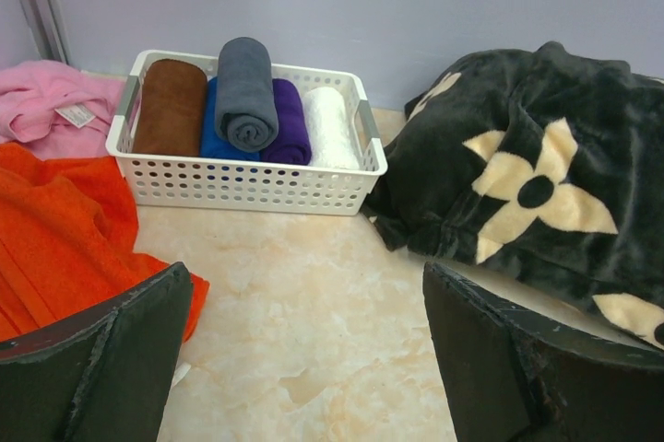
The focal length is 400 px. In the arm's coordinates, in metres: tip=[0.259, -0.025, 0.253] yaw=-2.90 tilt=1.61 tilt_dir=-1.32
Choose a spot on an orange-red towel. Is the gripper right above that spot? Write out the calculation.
Orange-red towel: pixel (45, 212)
Where the gripper would land: (260, 438)
Offset right in the image ≈ -0.191 m
Offset up in the image ≈ 0.133 m
Image right, in the arm's axes = (cos(yaw), sin(yaw)) = (cos(-2.90), sin(-2.90)) = (-0.971, -0.239)
Image up, in the arm's axes = (-sin(yaw), cos(yaw)) = (0.239, -0.971)
Move = offset right × image right + offset up × image up = -0.191 × (-0.971, -0.239) + 0.133 × (0.239, -0.971) = (0.217, -0.083) m
New position = tip + move = (0.259, -0.025) + (0.217, -0.083) = (0.476, -0.108) m
Distance to move = √(0.217² + (-0.083)²) = 0.232 m
Lined up (within 0.02 m)? 0.232 ≥ 0.02, so no
